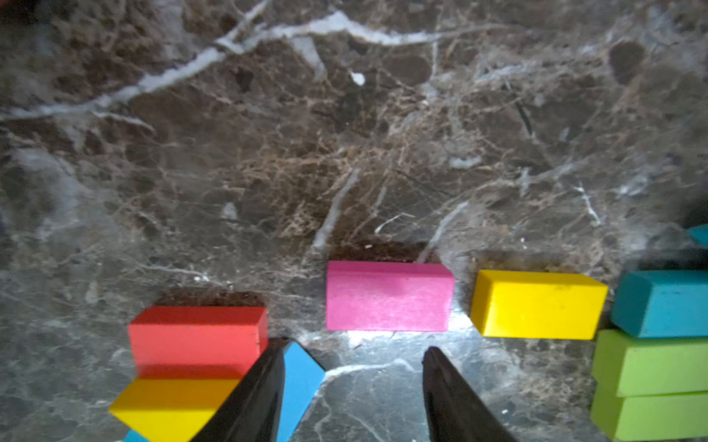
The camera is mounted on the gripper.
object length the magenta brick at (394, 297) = 6 cm
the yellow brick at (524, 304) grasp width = 3 cm
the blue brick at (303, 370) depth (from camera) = 13 cm
